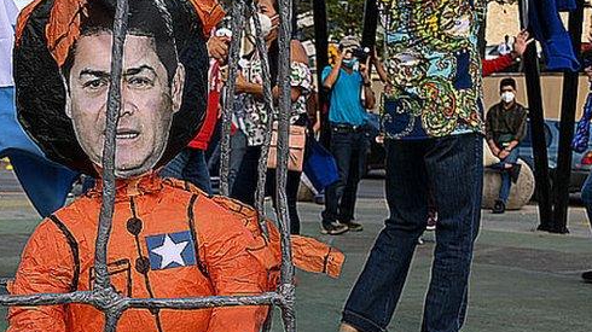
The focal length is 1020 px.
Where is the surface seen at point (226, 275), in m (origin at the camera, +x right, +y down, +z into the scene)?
(-0.14, 0.22, 2.03)

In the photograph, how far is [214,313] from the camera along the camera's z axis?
197 cm

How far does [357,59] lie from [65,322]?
23.6 feet

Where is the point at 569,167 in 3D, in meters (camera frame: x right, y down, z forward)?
(2.22, 0.01, 8.23)

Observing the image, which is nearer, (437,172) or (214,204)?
(214,204)

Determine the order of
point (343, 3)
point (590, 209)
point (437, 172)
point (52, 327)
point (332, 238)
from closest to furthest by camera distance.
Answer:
point (52, 327), point (437, 172), point (590, 209), point (332, 238), point (343, 3)

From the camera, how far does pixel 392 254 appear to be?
409 cm

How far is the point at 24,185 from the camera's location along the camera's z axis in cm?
424

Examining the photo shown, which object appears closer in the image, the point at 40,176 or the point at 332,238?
the point at 40,176

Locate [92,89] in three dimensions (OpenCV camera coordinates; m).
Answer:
(-0.40, -0.15, 2.01)

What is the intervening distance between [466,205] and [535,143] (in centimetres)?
467

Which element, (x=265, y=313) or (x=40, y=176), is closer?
(x=265, y=313)

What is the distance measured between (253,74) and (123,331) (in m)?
5.33

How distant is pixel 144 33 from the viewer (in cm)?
200

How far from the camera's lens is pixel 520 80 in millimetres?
23362

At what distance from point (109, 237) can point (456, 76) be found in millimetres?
2306

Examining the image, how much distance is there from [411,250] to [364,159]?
5.40m

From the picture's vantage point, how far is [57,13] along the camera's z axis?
2010 millimetres

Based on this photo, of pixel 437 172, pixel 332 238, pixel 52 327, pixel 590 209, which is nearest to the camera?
pixel 52 327

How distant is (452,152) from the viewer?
3851 millimetres

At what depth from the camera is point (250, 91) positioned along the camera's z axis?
23.1 ft

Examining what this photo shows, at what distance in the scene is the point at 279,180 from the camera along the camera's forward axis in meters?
1.91

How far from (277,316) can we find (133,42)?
3.07 metres
